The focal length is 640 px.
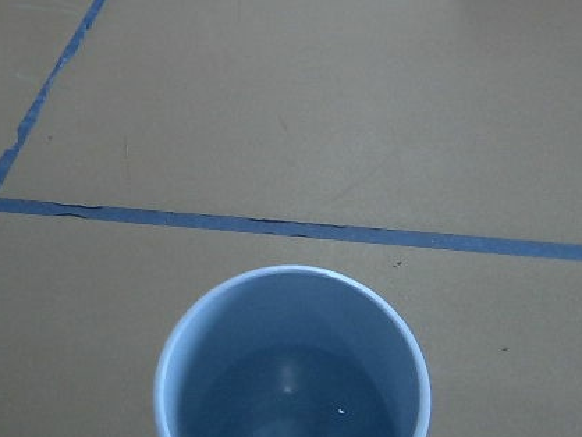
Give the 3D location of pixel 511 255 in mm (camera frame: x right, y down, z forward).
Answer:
(114, 19, 341)

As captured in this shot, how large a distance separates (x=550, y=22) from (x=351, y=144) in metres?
0.19

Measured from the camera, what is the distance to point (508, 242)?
346 millimetres

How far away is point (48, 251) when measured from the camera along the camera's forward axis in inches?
13.63

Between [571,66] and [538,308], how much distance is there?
19.9 centimetres

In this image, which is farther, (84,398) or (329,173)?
(329,173)

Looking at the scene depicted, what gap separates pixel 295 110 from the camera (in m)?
0.42

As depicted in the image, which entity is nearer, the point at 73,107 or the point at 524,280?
the point at 524,280

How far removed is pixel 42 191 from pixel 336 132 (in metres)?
0.18

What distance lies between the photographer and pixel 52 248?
0.35 m

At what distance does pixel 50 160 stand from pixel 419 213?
0.23 meters

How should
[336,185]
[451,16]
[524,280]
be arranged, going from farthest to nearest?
1. [451,16]
2. [336,185]
3. [524,280]

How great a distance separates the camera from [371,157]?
38.7 cm

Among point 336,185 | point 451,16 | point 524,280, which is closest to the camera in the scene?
point 524,280

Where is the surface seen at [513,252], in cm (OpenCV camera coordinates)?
(11.5, 1.7, 34.2)

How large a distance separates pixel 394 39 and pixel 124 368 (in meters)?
0.30

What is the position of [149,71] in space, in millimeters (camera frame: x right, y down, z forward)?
(-100, -104, 446)

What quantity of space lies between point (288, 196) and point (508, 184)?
12.5cm

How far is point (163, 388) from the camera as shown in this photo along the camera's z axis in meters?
0.18

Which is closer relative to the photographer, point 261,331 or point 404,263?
point 261,331

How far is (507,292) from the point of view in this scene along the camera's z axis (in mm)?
326

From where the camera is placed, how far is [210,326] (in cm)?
21.1

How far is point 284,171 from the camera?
1.251 feet
